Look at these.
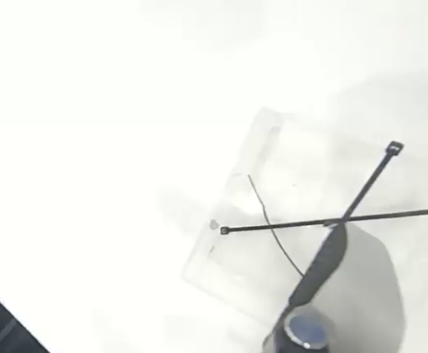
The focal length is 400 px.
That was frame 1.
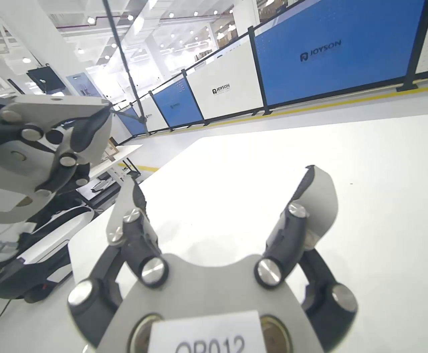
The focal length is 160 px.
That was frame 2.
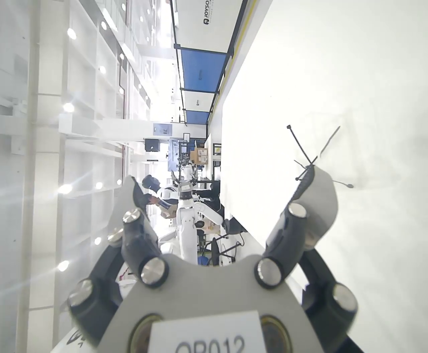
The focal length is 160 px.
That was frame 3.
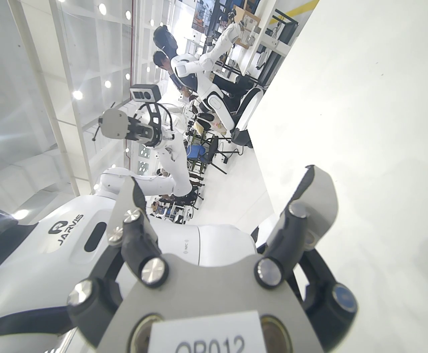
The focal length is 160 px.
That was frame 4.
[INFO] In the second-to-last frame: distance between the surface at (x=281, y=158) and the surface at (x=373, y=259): 19.3cm
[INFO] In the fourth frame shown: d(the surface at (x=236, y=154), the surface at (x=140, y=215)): 272.1cm
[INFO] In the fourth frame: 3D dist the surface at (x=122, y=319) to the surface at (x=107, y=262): 3.2cm
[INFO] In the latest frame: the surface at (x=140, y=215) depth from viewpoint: 7.9cm
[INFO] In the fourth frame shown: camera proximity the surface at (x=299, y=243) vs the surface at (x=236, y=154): the surface at (x=299, y=243)
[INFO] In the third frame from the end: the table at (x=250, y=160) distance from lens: 39.9cm
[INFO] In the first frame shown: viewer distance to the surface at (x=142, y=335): 24.2cm
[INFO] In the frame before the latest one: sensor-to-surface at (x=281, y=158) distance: 30.3cm
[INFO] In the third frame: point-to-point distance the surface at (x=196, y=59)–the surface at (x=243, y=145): 317.7cm
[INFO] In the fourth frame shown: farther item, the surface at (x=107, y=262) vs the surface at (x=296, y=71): the surface at (x=296, y=71)
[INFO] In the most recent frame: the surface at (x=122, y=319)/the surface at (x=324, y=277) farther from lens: the surface at (x=324, y=277)
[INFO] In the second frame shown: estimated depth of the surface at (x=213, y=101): 280.8cm
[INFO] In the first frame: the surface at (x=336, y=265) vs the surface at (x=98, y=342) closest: the surface at (x=336, y=265)
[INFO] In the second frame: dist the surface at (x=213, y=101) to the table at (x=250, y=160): 271.4cm
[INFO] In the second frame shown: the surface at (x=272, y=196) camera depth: 27.7cm
